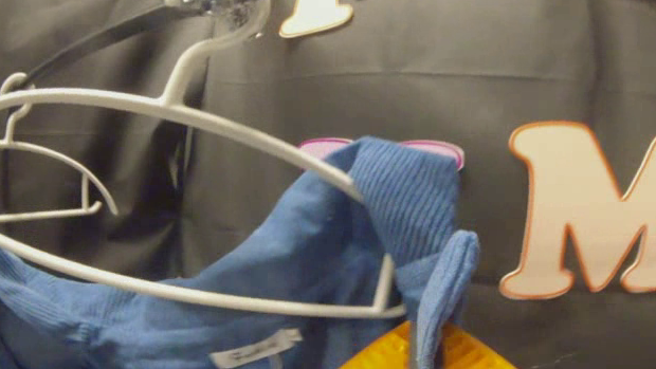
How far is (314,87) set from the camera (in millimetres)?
629

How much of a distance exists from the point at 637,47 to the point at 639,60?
0.103 ft

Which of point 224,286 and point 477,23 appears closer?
point 224,286

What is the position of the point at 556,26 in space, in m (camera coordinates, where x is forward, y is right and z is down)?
(0.407, 0.353, -0.306)

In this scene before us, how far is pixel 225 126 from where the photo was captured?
161 millimetres

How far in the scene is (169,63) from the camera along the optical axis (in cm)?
71.3

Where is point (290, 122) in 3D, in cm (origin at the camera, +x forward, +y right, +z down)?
(65.4, -7.7, -13.6)

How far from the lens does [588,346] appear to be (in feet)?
1.19

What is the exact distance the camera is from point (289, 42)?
0.67 m

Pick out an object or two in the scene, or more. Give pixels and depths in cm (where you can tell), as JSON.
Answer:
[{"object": "hanger", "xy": [166, 208]}, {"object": "blue garment", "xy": [187, 325], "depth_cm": 15.2}]

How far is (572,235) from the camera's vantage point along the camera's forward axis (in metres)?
0.39

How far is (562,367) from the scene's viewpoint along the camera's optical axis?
38.1 cm

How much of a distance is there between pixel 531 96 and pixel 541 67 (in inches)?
2.46

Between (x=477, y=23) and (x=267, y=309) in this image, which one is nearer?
(x=267, y=309)

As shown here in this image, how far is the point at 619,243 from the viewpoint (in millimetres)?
349

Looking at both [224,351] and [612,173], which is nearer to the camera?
[224,351]

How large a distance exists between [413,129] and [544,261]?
31.5 centimetres

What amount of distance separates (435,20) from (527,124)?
27.3cm
